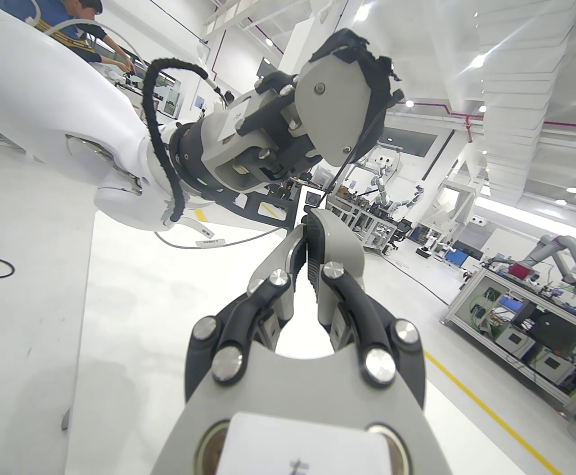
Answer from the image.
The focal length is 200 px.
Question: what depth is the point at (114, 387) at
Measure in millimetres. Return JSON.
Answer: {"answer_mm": 231}

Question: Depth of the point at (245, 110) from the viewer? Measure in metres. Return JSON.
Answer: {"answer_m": 0.142}

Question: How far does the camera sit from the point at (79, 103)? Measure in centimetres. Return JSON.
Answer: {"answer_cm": 17.1}

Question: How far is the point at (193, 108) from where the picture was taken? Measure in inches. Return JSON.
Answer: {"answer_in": 224.3}

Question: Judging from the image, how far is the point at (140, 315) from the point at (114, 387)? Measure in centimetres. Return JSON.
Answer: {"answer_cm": 10.5}

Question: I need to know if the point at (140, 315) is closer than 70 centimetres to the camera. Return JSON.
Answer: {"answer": true}

